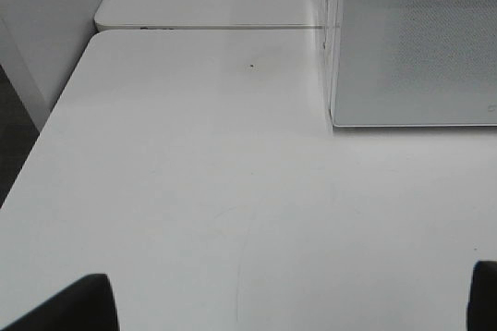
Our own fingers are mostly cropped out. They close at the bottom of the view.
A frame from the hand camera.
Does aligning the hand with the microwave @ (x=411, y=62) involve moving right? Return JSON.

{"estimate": true}

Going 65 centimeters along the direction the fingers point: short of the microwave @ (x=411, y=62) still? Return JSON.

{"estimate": false}

